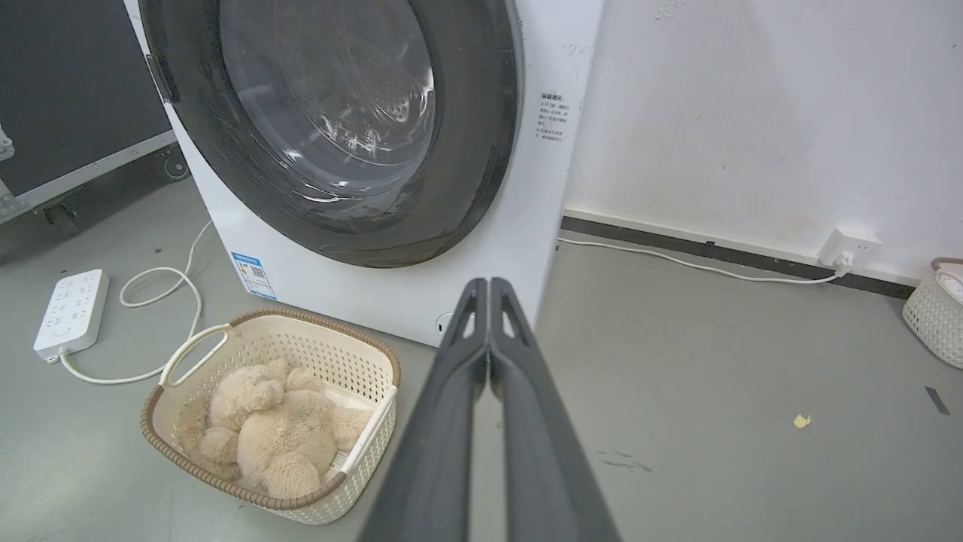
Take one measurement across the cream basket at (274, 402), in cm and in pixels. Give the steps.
True span ≈ 25.7 cm
Endpoints: (235, 496), (312, 314)
Span in pixels = sqrt((312 - 235)^2 + (496 - 314)^2) = 198 px
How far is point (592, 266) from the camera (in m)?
0.959
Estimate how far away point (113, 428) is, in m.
0.568
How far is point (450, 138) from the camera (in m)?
0.400
